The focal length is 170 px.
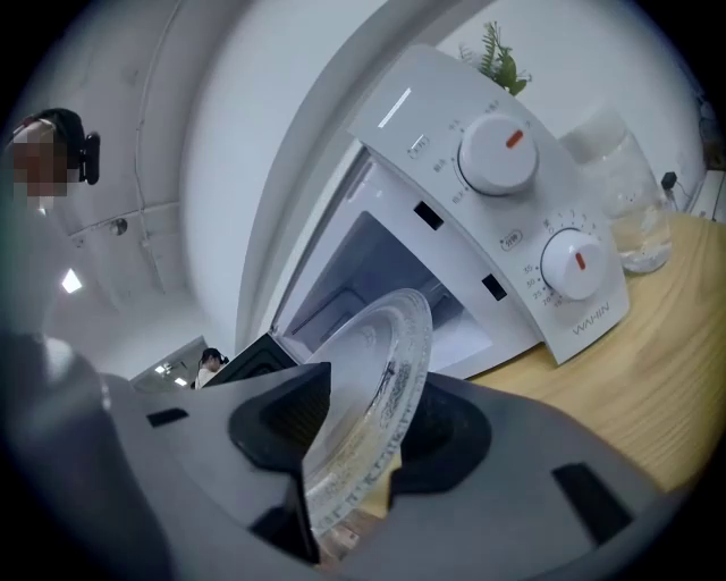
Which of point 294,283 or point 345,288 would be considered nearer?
point 294,283

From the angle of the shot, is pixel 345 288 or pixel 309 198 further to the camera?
pixel 309 198

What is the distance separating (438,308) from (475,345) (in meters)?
0.15

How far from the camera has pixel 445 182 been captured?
8.5 cm

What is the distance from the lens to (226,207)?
0.77 meters

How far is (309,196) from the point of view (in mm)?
694

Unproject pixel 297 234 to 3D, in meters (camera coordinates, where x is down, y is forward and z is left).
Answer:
(-0.253, 0.806, 0.312)

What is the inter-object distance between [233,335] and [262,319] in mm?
605

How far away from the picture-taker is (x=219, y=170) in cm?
69.7

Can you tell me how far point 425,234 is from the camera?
12.9cm

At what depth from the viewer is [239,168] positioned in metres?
0.61

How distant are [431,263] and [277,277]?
3.462 feet

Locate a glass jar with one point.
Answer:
(623, 204)

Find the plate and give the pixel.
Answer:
(380, 363)

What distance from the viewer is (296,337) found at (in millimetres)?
319

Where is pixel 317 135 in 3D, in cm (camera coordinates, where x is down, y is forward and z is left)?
(-60.3, 54.8, 17.4)

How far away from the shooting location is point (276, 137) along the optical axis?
47.3 centimetres

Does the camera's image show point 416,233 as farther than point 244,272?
No

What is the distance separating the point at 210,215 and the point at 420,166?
1.40 m
